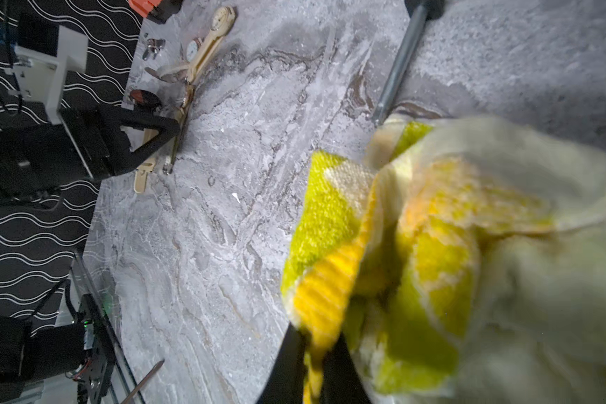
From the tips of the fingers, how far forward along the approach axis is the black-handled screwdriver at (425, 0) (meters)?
0.098
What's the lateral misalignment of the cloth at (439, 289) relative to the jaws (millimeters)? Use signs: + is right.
+40
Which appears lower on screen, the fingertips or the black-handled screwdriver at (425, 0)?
the fingertips
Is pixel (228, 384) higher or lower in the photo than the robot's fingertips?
lower
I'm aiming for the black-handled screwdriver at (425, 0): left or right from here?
right
